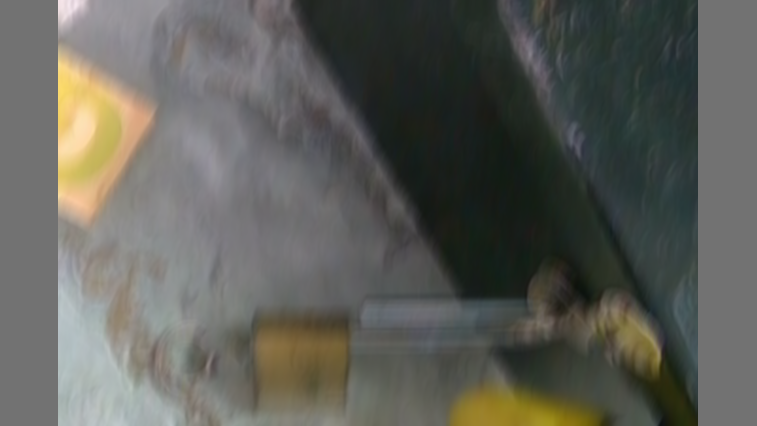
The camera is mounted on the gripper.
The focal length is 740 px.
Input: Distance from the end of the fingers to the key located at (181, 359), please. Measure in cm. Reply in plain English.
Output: Distance is 12 cm.
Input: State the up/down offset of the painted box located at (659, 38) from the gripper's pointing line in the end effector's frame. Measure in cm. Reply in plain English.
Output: Moving 2 cm up aligns it.
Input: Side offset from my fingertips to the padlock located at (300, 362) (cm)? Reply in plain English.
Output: 1 cm to the left, roughly.
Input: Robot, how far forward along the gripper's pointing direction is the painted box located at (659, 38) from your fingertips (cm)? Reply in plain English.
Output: About 8 cm, forward only.
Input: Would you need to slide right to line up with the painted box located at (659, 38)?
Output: yes
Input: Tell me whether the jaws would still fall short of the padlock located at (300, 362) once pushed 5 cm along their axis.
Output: yes
